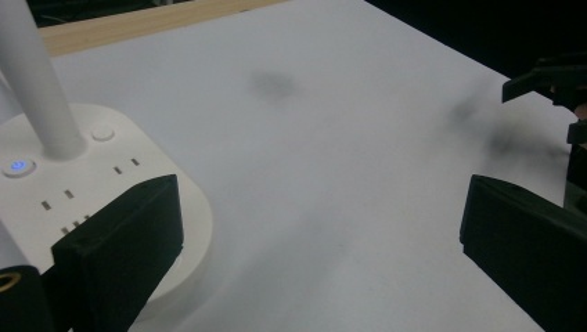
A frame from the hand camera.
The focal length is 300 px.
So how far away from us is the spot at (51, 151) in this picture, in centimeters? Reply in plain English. The camera depth at the spot at (51, 151) is 19.5 cm.
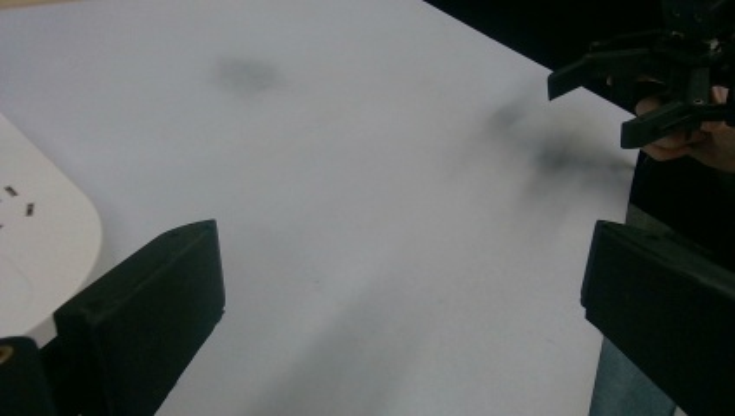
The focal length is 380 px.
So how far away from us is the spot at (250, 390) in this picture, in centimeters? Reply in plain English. The camera depth at the spot at (250, 390) is 17.5 cm.
